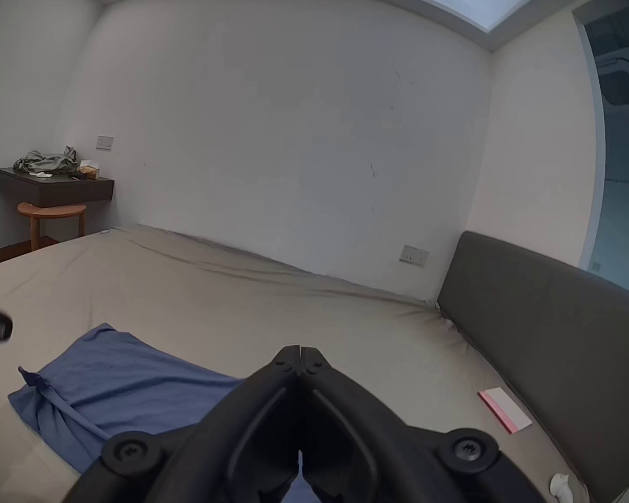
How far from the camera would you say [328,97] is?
1.19 meters

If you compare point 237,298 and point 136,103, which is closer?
point 237,298

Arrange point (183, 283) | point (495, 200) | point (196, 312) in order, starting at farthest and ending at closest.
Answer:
point (495, 200) > point (183, 283) > point (196, 312)

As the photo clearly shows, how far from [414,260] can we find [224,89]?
1.52 metres

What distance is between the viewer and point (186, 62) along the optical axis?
1.09 meters

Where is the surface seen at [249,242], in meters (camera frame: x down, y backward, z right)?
(-0.054, -1.371, -0.374)

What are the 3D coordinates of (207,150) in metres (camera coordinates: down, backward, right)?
(-0.582, -1.239, -0.609)

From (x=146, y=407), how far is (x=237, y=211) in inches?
44.65

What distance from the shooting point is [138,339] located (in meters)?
0.49

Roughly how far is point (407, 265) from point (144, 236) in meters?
1.55

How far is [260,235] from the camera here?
136.3 centimetres

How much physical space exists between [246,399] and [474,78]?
1953 mm

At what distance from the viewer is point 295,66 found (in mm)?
1133

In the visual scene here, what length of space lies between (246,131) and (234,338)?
1.09 metres

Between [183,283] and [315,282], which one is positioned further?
[315,282]

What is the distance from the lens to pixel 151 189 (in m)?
1.28

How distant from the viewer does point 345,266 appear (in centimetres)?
141.7

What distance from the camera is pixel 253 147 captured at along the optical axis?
4.084ft

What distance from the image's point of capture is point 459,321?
1.15 metres

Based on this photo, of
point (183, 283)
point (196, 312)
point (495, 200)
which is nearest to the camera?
point (196, 312)

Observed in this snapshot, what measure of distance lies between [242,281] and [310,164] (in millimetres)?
716

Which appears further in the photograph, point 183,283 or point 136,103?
point 136,103

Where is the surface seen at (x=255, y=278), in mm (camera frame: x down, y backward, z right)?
(125, -1093, -270)
